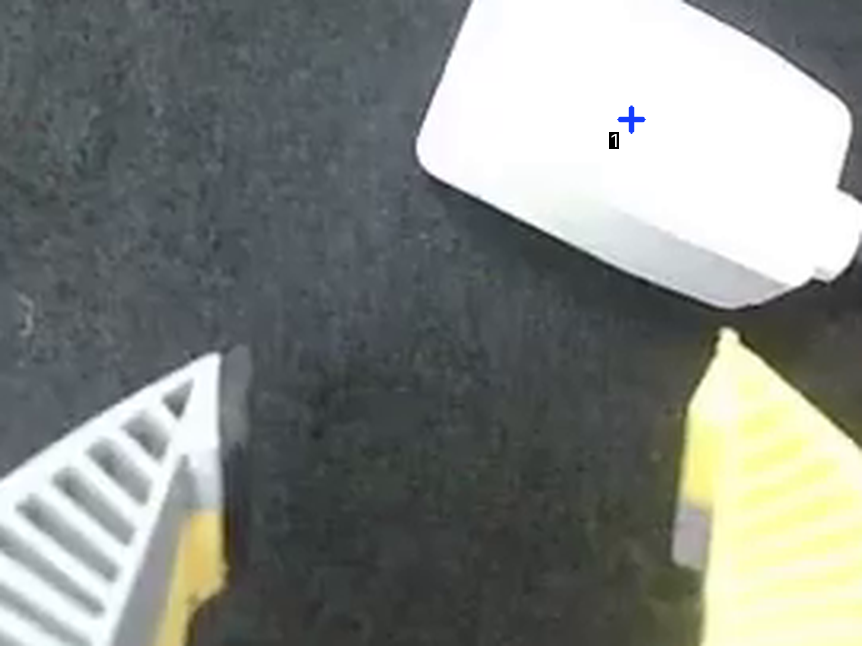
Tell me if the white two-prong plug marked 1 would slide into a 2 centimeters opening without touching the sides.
Nope.
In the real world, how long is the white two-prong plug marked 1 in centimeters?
5.6 centimeters.
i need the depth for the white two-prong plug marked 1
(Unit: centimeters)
17.4 centimeters.
